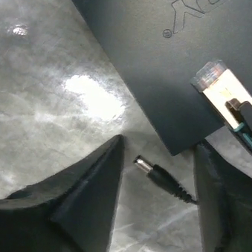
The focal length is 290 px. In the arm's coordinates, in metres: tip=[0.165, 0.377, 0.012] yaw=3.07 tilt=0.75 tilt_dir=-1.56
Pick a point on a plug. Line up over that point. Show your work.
Plug: at (149, 171)
Where the gripper would land: (158, 142)
Gap right in the image ≈ -0.004 m
Gap up in the image ≈ -0.015 m
Image right, in the arm's axes = (cos(yaw), sin(yaw)) = (cos(3.07), sin(3.07)) = (-0.997, 0.072)
Image up, in the arm's axes = (-sin(yaw), cos(yaw)) = (-0.072, -0.997)
Move = gap right × image right + gap up × image up = -0.004 × (-0.997, 0.072) + (-0.015) × (-0.072, -0.997) = (0.005, 0.015) m
Goal = tip + move = (0.165, 0.377) + (0.005, 0.015) = (0.170, 0.392) m
Distance to move = √(0.005² + 0.015²) = 0.016 m
Lined up to begin with (within 0.02 m)? 0.016 < 0.02, so yes
